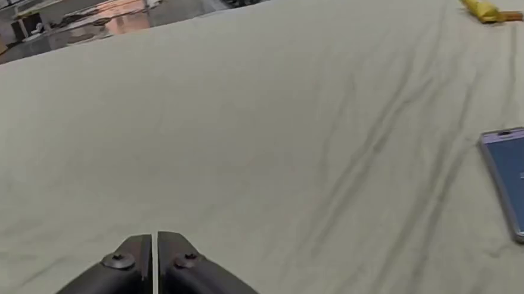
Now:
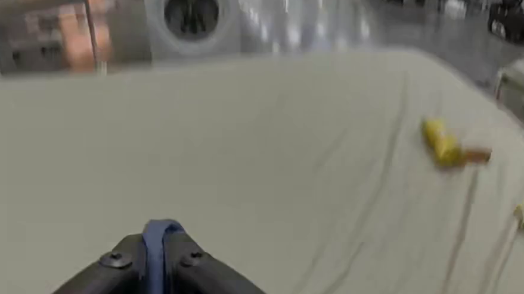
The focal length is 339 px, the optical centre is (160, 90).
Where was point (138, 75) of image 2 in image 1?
[214, 16]
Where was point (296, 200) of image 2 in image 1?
[377, 52]
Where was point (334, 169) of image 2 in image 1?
[400, 34]
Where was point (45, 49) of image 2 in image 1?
hidden
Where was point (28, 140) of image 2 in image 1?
[132, 65]
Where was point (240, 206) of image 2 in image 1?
[334, 61]
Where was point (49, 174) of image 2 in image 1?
[162, 77]
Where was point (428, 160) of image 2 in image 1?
[472, 19]
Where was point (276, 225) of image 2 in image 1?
[367, 65]
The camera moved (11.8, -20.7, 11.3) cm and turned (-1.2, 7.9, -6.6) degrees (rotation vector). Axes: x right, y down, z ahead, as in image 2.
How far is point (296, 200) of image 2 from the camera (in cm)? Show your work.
Match in image 1: (377, 52)
Lens distortion: too large to triangulate
Depth by eye ≈ 47.1 cm
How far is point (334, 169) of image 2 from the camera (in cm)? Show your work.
Match in image 1: (400, 34)
Lens distortion: too large to triangulate
Depth by eye ≈ 51.3 cm
